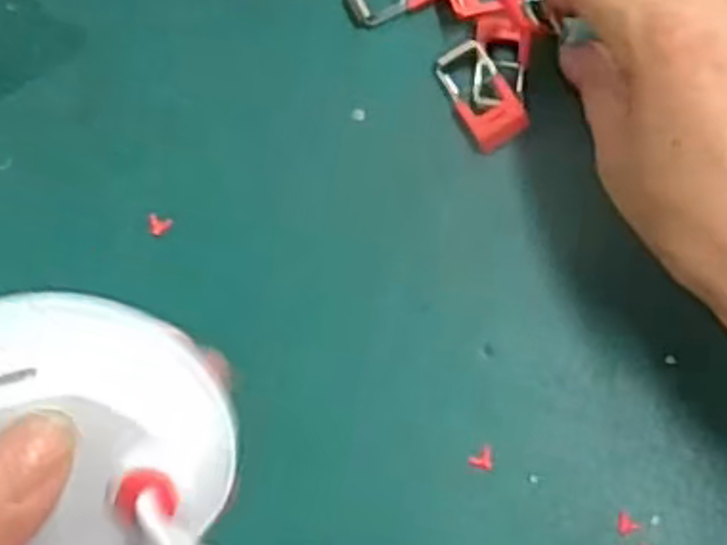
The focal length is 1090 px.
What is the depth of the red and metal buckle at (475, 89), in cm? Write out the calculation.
Endpoints: (454, 46), (512, 140)
True size ≈ 3.6 cm
Size in the image = √((512 − 454)² + (140 − 46)²) = 110 px
Depth = focal length × true size / size in the image = 1090 × 3.6 / 110 = 35.7 cm
